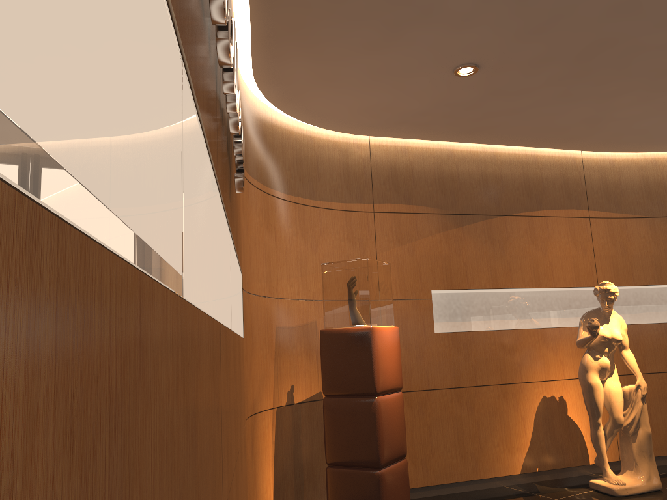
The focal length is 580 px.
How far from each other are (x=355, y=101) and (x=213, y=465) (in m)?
3.80

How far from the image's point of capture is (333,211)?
5.25 m

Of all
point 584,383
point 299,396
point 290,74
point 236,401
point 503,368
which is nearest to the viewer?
point 236,401

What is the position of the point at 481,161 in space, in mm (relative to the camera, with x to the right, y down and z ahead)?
(1507, -902, 5900)

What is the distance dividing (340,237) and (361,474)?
2.08 meters

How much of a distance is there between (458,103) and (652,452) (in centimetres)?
349

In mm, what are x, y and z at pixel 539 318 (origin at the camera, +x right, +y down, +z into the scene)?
(2068, 689, 5795)

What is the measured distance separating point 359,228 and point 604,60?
2.38m

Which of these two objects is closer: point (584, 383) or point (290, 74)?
point (290, 74)

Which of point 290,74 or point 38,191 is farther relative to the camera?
point 290,74

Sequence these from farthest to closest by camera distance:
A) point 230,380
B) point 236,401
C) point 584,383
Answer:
1. point 584,383
2. point 236,401
3. point 230,380

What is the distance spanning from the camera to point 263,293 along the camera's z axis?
4.36 meters

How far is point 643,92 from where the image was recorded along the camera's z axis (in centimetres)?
477

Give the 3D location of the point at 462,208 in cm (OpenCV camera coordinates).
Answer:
(128, -41, 574)

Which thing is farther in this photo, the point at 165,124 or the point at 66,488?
the point at 165,124

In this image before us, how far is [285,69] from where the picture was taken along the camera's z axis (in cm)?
408

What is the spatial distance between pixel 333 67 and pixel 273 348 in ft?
6.97

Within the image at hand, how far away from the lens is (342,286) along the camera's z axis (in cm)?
431

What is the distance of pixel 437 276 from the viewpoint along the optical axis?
552 cm

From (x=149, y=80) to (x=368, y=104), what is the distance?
166 inches

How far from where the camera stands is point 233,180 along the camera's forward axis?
274 centimetres

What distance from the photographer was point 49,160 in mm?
335

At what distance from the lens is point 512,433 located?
18.0 feet
